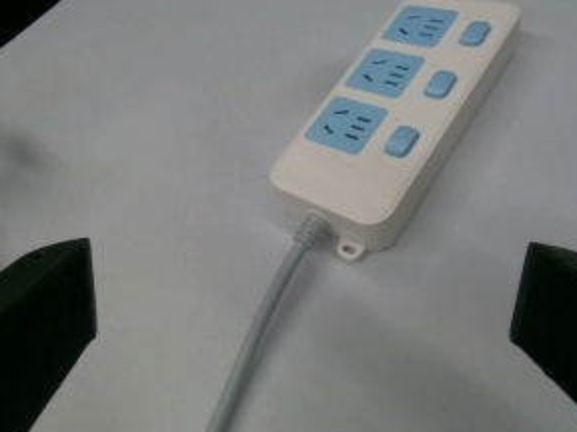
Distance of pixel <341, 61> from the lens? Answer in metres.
That's 0.308 m.
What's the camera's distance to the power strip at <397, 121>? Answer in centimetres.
Around 23.0 cm.
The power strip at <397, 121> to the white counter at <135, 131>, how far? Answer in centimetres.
20.2 cm or so.
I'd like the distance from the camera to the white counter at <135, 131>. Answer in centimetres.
It's 33.0 cm away.
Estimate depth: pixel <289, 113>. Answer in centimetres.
Depth: 29.5 cm.
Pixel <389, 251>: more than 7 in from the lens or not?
yep
